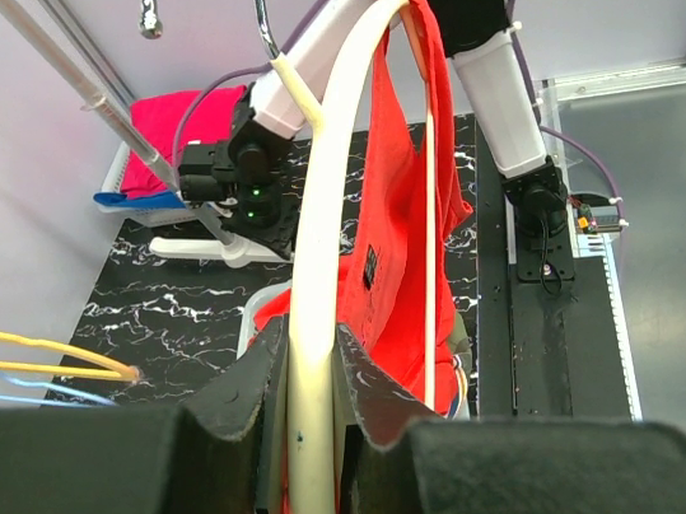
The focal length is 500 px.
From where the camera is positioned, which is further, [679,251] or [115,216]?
[115,216]

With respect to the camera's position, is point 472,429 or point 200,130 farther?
point 200,130

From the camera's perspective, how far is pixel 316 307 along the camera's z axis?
4.68 inches

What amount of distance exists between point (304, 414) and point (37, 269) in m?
0.870

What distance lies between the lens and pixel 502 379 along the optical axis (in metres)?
0.619

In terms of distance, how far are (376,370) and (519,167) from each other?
540 millimetres

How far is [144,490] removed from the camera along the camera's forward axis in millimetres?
34

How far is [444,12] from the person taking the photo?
1.394 ft

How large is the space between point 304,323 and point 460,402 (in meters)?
0.405

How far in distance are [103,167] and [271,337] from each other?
981 millimetres

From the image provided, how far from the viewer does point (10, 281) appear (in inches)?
30.04

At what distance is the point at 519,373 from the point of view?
0.612m

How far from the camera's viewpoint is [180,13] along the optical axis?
33.98 inches

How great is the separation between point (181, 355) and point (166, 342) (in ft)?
0.144

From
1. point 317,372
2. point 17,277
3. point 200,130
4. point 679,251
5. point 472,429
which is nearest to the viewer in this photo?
point 472,429

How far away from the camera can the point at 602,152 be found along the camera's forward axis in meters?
0.772

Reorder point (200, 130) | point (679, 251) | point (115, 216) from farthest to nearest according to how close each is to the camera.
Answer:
point (115, 216) > point (200, 130) > point (679, 251)

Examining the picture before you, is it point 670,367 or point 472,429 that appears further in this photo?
point 670,367

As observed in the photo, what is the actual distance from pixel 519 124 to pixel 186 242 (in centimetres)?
59.5

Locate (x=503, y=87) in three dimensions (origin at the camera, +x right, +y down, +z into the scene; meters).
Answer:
(0.160, -0.170, 0.505)

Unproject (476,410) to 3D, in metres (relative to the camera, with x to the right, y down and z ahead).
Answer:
(0.162, 0.187, 0.605)

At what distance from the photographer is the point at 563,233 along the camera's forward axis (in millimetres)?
696

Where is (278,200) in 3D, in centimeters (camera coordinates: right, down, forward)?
(-8.4, -7.3, 63.9)
